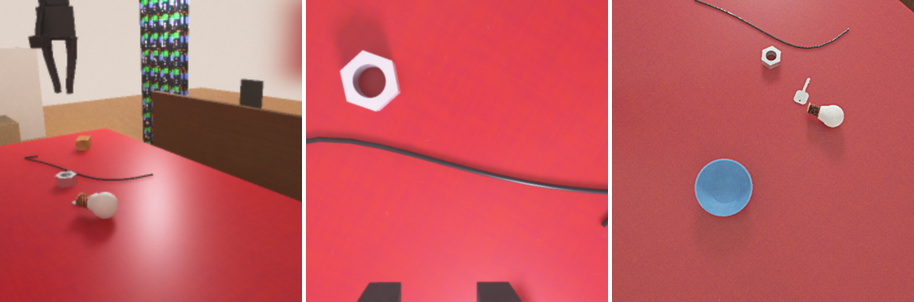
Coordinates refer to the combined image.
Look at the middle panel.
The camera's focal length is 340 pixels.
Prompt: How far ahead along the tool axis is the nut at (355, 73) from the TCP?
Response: about 15.7cm

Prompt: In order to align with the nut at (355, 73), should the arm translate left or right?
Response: left

